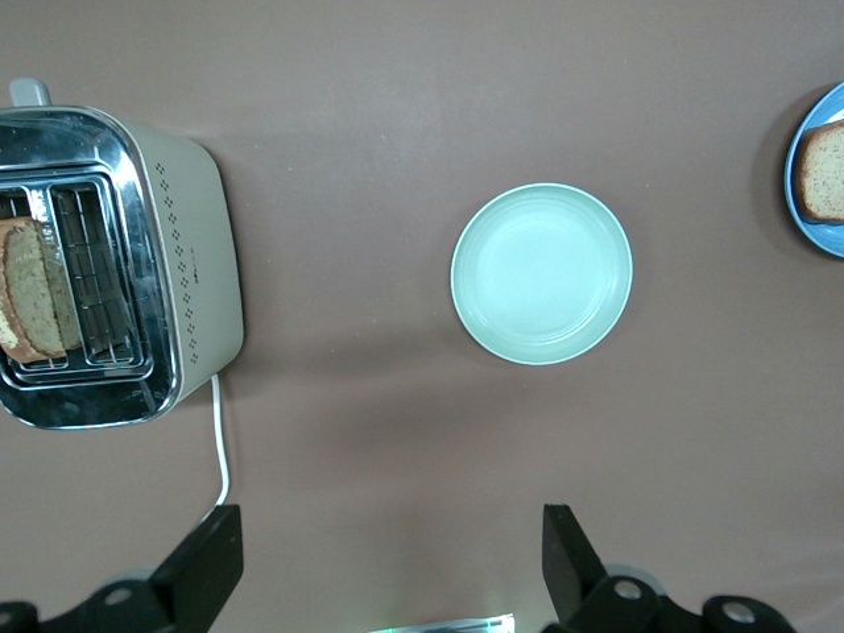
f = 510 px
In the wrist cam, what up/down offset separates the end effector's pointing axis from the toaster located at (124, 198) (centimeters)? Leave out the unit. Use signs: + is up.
13.5
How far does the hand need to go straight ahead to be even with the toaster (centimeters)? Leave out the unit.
22.6
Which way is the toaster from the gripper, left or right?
left
